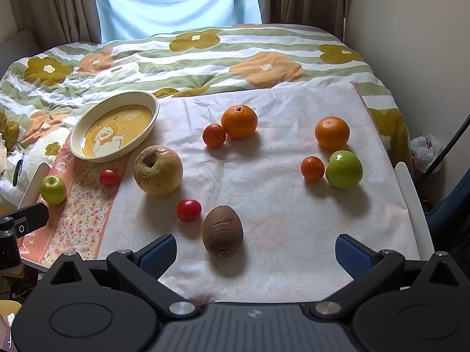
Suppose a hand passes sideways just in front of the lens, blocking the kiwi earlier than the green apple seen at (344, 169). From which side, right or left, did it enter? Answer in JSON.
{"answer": "left"}
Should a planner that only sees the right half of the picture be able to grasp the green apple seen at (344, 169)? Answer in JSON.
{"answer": "yes"}
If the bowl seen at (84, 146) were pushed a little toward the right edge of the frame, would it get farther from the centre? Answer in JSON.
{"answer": "no"}
